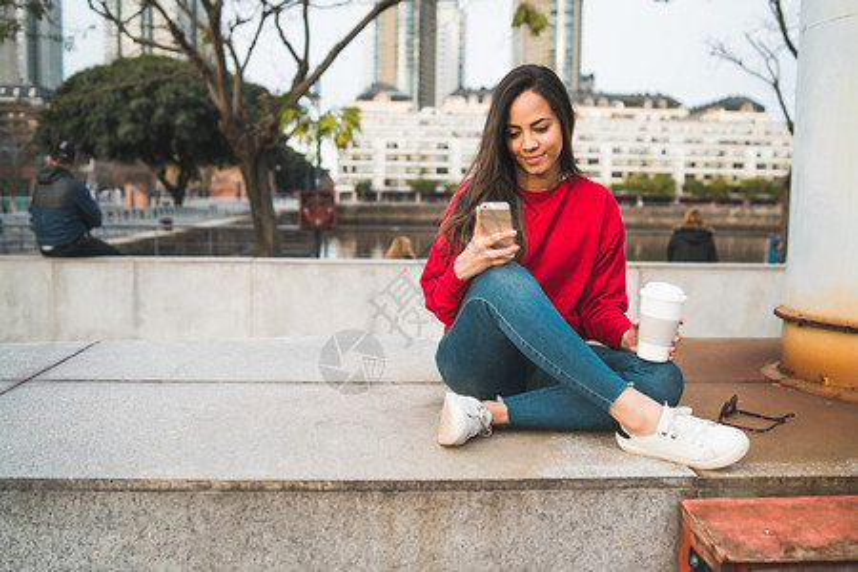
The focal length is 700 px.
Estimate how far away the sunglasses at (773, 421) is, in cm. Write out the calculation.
Edges: (723, 403), (785, 423)
Physical size ≈ 20.9 cm
Apparent size = √((785 − 723)² + (423 − 403)²) = 65 px
Depth = focal length × physical size ÷ apparent size = 700 × 20.9 ÷ 65 = 225.1 cm
